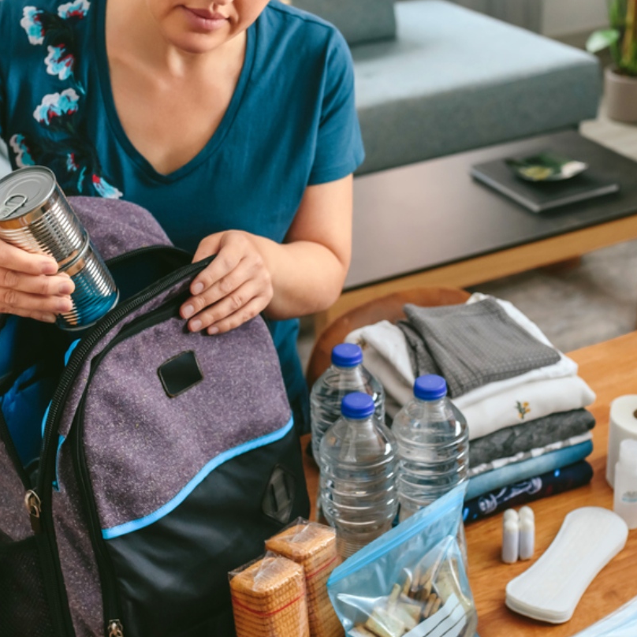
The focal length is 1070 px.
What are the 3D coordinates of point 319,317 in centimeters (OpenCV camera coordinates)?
(0, 0, 242)

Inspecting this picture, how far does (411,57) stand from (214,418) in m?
2.92

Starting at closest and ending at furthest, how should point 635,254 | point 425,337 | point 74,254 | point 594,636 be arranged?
point 74,254 → point 594,636 → point 425,337 → point 635,254

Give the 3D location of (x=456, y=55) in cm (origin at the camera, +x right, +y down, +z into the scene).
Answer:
(47, -90, 362)

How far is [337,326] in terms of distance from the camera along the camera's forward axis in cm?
143

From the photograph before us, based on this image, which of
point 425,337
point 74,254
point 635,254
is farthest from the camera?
point 635,254

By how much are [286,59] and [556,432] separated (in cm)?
50

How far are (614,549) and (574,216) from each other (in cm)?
153

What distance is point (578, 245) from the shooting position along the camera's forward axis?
98.6 inches

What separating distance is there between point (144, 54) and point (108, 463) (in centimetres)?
48

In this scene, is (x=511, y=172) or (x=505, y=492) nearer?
(x=505, y=492)

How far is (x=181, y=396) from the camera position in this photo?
90 cm

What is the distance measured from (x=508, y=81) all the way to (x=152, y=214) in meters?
2.55

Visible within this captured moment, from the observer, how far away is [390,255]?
7.81 ft

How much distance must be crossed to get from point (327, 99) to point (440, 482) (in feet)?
1.40

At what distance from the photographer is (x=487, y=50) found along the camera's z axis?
11.9 feet

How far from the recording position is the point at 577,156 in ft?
9.14

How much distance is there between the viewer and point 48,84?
3.58 feet

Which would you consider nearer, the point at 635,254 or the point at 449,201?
the point at 449,201

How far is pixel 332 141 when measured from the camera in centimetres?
116

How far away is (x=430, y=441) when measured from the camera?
105cm

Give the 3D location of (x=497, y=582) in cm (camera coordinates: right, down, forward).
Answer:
(18, 26, 106)

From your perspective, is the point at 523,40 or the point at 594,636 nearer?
the point at 594,636
